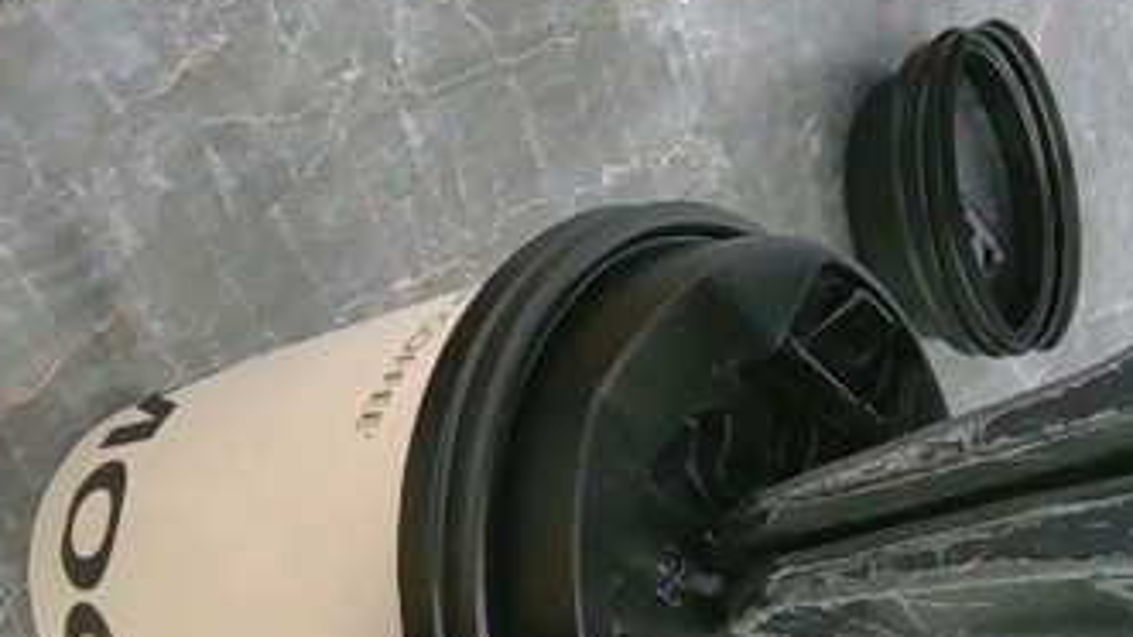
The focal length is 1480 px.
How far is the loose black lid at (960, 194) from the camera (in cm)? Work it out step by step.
Actual size ~ 8.7 cm
Endpoints: (938, 36), (984, 354)
Size in the image = sqrt((984 - 938)**2 + (354 - 36)**2) = 321 px
Depth = focal length * actual size / size in the image = 1480 * 8.7 / 321 = 40.1 cm
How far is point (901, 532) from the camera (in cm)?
15.7
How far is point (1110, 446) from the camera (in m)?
0.147
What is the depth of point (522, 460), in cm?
14.9
